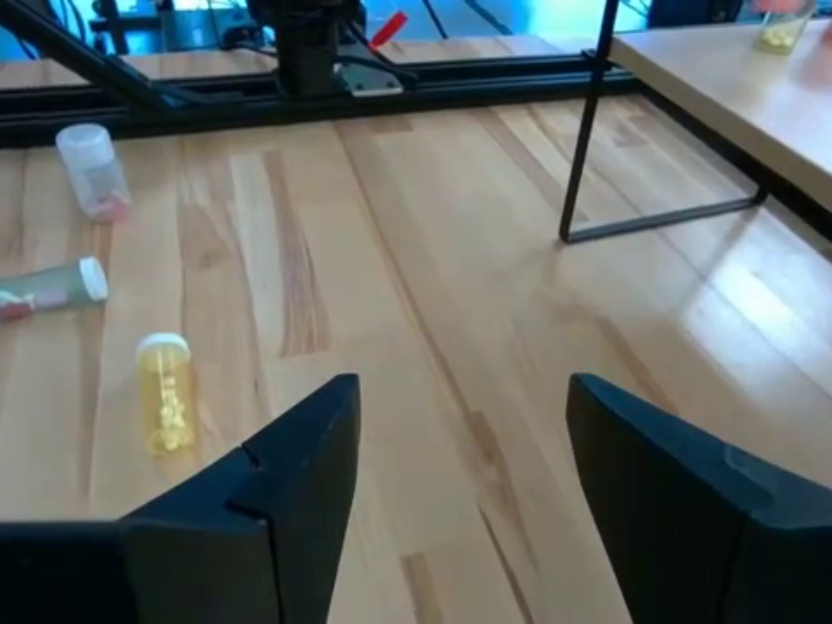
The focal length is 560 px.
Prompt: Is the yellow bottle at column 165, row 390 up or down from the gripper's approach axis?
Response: Down

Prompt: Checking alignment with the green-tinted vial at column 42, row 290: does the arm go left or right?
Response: Left

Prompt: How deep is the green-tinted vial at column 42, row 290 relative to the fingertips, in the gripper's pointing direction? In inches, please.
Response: 8.5 in

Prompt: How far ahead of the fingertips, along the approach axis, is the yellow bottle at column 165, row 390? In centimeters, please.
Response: 16.5 cm

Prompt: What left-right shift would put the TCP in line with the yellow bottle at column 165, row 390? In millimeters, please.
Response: 148 mm to the left

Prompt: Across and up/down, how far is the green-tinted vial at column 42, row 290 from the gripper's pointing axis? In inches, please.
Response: 9.4 in to the left; 2.1 in down

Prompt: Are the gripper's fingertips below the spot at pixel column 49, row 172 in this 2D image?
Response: Yes

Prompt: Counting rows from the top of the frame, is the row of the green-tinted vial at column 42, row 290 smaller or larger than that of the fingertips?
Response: Smaller

